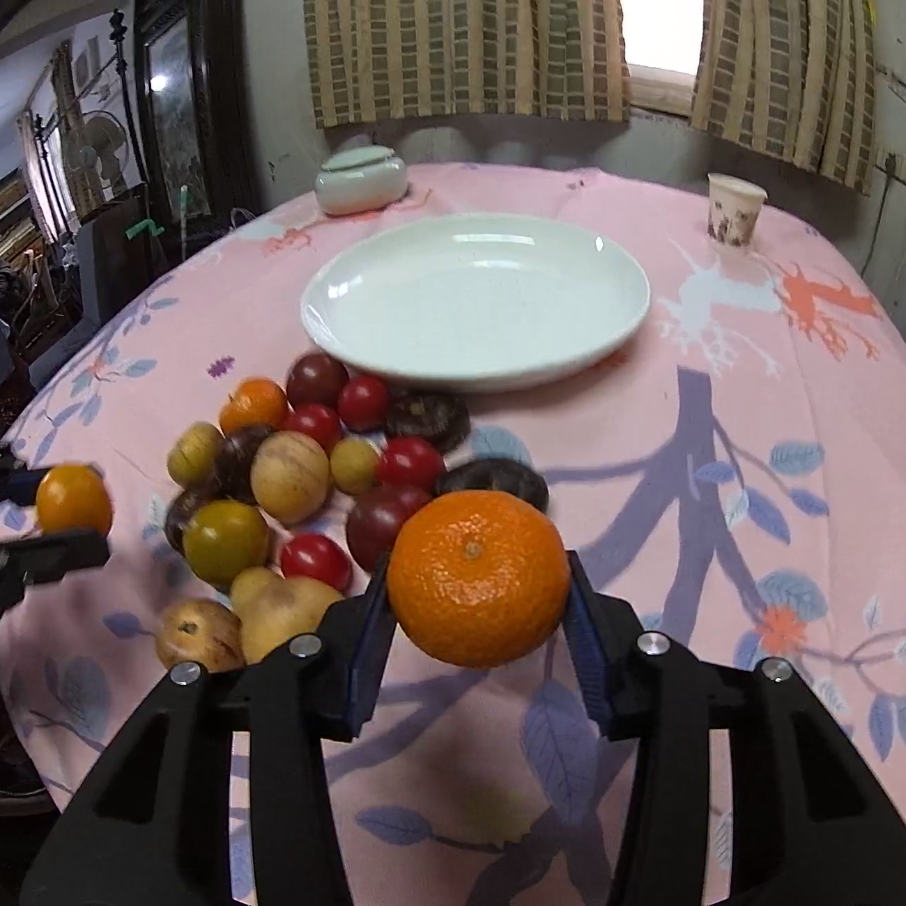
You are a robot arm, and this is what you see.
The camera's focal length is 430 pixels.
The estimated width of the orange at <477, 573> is 44 mm.
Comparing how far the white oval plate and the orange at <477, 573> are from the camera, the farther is the white oval plate.
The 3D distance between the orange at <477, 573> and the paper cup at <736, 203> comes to 487 mm.
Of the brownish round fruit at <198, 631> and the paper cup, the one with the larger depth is the paper cup.
